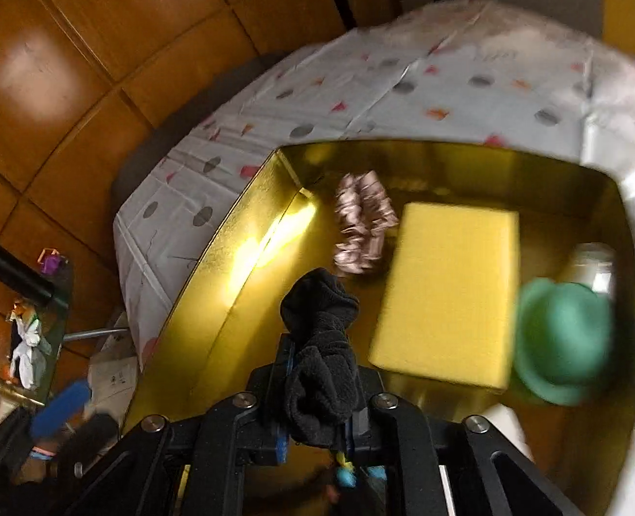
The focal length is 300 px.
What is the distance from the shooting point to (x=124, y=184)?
1.757 ft

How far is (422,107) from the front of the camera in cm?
28.5

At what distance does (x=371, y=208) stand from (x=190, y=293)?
5.57 inches

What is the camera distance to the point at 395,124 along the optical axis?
0.929ft

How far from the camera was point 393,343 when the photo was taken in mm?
143

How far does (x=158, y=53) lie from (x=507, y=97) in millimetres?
785

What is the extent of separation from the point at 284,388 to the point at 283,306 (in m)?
0.044

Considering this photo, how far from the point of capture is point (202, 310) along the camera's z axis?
207 mm

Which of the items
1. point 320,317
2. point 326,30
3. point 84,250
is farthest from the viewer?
point 326,30

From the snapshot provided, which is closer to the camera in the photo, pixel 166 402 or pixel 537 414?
pixel 537 414

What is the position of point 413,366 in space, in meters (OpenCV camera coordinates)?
(0.047, 0.053, 0.134)

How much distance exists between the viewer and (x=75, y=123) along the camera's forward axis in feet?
1.665

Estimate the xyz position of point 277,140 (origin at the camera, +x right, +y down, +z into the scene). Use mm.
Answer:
(-49, -144, 347)

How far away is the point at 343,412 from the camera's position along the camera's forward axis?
0.072 meters

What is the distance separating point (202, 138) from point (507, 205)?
1.481 feet

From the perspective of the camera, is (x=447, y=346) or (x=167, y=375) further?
(x=167, y=375)

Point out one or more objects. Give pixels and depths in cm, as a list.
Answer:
- ruffled scrunchie [362, 226]: 20.3 cm
- fuzzy black sock [320, 362]: 8.0 cm
- blocky yellow sponge [450, 290]: 14.4 cm
- gold tray [216, 293]: 21.9 cm

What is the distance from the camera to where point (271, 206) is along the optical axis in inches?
10.00
